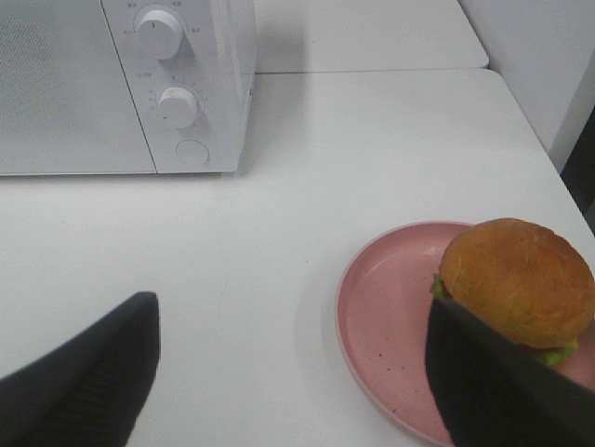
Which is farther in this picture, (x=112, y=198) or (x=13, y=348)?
(x=112, y=198)

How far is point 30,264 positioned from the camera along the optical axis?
0.461 meters

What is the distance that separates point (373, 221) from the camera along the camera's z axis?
1.603ft

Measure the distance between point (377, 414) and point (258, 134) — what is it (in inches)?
14.65

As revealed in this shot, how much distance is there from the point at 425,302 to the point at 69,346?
0.367 m

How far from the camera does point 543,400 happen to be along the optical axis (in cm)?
7.5

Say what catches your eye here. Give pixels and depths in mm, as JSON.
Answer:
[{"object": "pink plate", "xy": [390, 335], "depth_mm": 390}, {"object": "burger", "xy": [516, 278], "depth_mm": 320}]

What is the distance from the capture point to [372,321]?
400 mm

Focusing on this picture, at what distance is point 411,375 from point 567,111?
0.357m

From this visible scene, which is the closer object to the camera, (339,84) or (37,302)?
(37,302)

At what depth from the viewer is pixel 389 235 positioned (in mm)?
442

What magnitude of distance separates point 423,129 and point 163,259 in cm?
35.8

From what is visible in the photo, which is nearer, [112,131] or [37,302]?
[37,302]

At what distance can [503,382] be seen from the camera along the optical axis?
8.5cm

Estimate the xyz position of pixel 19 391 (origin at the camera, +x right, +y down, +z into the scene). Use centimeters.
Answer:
(-4.2, 2.8, 7.1)

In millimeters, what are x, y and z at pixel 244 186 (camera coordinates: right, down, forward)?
(-61, -23, 532)

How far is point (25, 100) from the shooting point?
466 mm

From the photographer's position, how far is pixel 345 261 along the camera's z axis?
451mm
